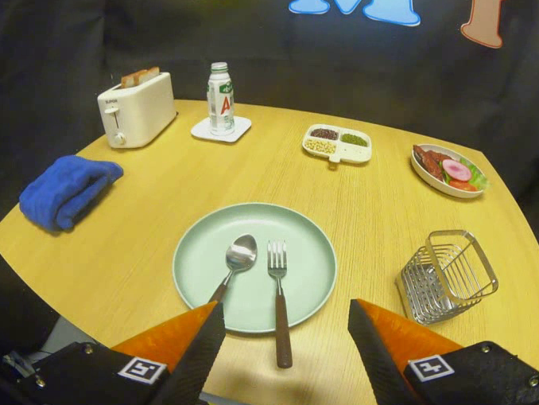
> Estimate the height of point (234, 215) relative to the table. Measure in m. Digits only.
0.016
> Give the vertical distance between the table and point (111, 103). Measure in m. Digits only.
0.155
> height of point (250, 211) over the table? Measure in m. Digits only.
0.017
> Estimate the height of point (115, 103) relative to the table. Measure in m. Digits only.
0.153
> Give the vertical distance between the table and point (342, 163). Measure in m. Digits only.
0.000
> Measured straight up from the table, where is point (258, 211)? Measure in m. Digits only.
0.017
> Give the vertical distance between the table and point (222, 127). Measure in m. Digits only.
0.029
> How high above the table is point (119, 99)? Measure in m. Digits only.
0.162
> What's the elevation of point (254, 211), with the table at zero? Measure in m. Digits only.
0.017
